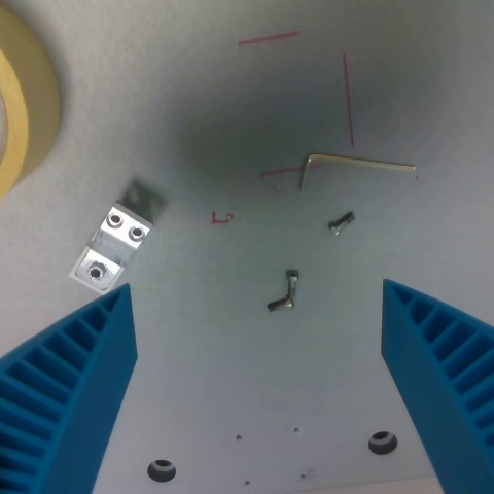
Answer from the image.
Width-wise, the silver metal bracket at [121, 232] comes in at 2.1 cm.
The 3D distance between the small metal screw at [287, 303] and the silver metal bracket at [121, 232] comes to 10.3 cm.
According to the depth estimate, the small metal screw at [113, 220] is 30.1 cm from the camera.
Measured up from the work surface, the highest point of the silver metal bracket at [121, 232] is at 3.1 cm.
